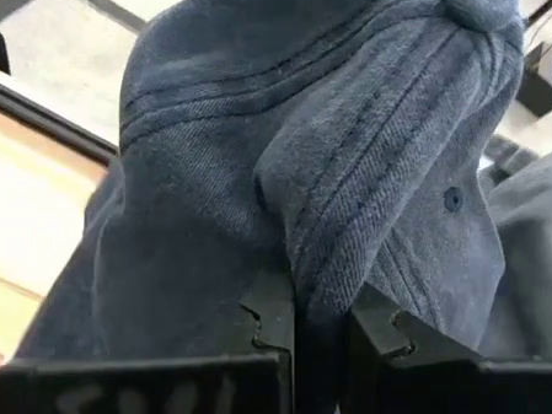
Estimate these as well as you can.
Need depth of the point at 201,214 from the camera.
(A) 70 millimetres
(B) 108 millimetres
=> B
how far away is the point at 424,76 from the camera in this shot
(A) 94 millimetres
(B) 45 millimetres
=> A
Which is closer to the camera if you compare the point at 322,10 and the point at 403,377?
(A) the point at 403,377
(B) the point at 322,10
=> A
distance camera the point at 342,246
(A) 31 millimetres
(B) 136 millimetres
(C) 83 millimetres
(D) 51 millimetres
=> C
I want to know how far the point at 37,138 is from the camera.
(A) 260 millimetres
(B) 396 millimetres
(C) 602 millimetres
=> B
